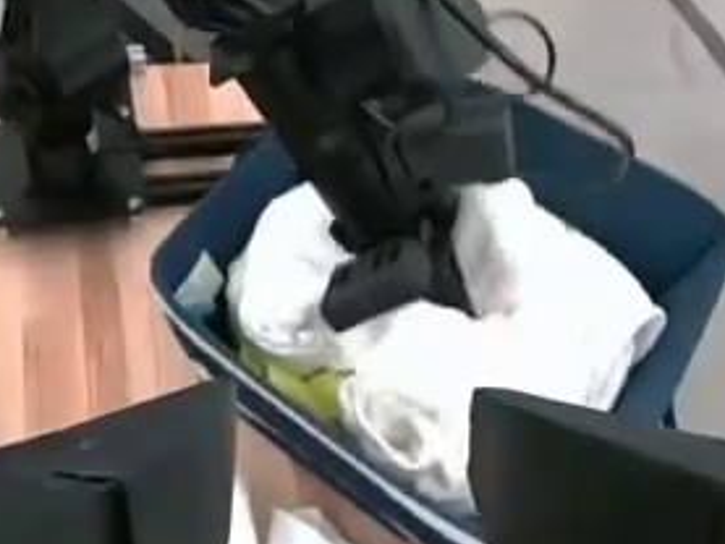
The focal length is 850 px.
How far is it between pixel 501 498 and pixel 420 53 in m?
0.310

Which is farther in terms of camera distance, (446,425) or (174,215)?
(174,215)

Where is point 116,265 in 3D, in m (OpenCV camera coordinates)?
(-0.198, -0.005, 0.665)

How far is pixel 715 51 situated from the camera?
278.0 cm

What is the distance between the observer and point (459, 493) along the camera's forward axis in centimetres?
46.9

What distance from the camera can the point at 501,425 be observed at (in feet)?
0.330

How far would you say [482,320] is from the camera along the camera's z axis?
0.492 metres

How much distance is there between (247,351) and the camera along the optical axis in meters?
0.524

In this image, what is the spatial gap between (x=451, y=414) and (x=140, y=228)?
34.6cm

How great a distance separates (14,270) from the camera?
644 mm

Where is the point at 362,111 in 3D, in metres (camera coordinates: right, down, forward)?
(-0.001, -0.081, 0.431)

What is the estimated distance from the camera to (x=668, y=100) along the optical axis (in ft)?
8.480

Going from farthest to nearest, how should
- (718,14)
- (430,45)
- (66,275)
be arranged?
(718,14) → (66,275) → (430,45)

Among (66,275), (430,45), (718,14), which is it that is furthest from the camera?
(718,14)

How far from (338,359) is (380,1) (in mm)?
199

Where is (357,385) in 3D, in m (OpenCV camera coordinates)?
(-0.004, 0.062, 0.465)

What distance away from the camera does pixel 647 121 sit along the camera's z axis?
250.7 centimetres

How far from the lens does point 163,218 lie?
2.302 feet

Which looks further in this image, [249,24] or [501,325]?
[501,325]

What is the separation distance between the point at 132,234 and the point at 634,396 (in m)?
0.401

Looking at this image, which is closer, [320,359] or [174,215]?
[320,359]

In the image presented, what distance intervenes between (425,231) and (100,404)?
0.270 meters

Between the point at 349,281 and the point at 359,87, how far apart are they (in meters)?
0.102
